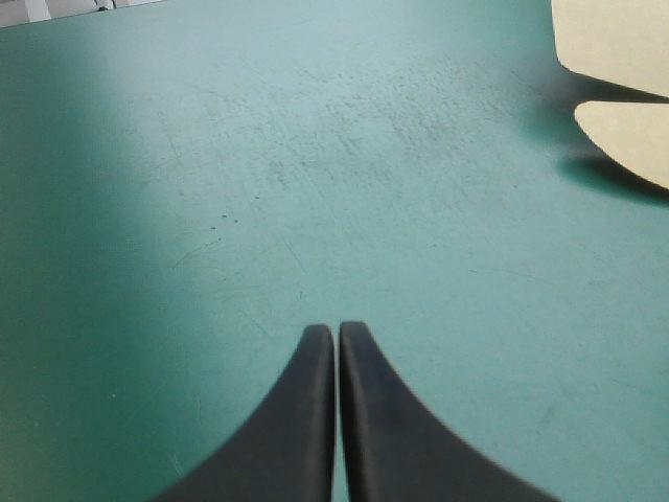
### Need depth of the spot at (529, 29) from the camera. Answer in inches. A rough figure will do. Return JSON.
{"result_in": 24}

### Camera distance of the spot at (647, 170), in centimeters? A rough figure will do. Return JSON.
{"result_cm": 38}

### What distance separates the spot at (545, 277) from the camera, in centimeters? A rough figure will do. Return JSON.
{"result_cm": 34}

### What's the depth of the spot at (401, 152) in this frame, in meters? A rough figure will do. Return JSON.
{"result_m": 0.45}

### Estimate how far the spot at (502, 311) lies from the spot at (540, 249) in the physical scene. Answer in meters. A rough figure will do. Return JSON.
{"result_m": 0.06}

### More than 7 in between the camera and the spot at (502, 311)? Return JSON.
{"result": true}

